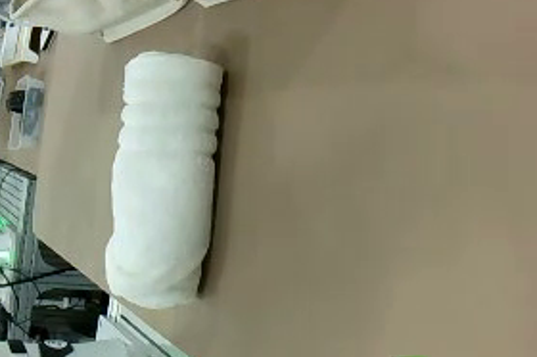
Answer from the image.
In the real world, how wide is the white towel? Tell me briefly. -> About 8.7 centimetres, judging by the image.
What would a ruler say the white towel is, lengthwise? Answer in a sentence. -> I'd guess 21.2 centimetres.
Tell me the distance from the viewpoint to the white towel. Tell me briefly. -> 55.2 centimetres.
